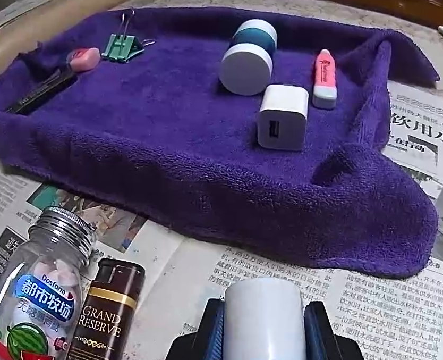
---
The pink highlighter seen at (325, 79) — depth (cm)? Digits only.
21.8

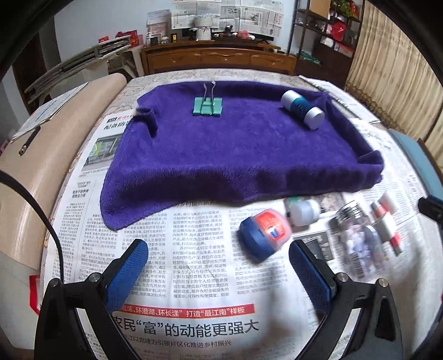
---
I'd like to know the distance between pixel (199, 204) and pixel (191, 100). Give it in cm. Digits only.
19.5

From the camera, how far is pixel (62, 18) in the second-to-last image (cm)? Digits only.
44.5

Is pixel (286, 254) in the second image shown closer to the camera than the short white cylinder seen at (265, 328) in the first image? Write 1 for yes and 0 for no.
0

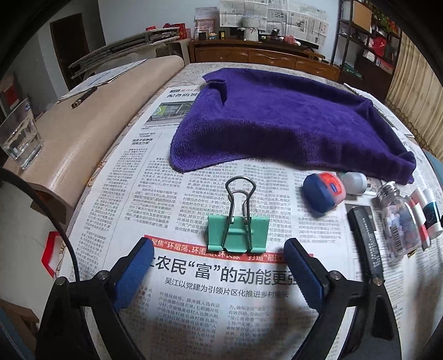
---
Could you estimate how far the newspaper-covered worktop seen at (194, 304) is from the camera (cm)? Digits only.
9.7

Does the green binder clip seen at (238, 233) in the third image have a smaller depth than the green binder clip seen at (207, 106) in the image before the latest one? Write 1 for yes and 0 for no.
1

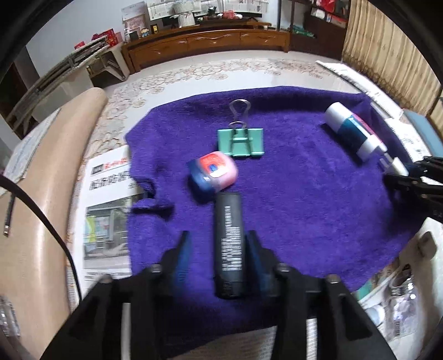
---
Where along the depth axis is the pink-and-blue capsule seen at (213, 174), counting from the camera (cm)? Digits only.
13.3

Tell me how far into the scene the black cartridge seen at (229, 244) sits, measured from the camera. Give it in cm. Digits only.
11.4

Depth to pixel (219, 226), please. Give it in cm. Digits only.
12.2

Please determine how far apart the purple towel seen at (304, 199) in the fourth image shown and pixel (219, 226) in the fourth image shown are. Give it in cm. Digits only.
7.9

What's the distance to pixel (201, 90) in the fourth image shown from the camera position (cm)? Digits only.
23.8

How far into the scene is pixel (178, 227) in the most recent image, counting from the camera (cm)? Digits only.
13.4

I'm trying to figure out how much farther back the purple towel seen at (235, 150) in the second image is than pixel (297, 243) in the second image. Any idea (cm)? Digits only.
9.6

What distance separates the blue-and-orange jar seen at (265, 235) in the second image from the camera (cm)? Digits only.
12.2

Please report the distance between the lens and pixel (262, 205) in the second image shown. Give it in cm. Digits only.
15.9

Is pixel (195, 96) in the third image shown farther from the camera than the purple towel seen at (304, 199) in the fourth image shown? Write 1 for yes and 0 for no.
1

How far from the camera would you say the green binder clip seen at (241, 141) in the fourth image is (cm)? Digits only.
15.5

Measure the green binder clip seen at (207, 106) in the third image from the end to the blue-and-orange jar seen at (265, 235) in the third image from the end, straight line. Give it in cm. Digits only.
20.0

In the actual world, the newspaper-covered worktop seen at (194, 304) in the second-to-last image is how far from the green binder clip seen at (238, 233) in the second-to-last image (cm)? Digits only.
6.0

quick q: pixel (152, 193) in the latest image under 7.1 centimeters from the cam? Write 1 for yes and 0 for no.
0

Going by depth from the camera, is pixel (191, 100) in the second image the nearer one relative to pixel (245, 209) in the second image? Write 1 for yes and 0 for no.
0

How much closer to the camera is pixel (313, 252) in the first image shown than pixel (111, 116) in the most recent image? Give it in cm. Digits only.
10.7

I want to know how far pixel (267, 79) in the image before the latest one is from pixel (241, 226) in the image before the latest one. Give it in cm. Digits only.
29.2

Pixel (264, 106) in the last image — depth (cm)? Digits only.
18.1

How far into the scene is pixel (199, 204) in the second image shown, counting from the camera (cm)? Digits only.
15.8

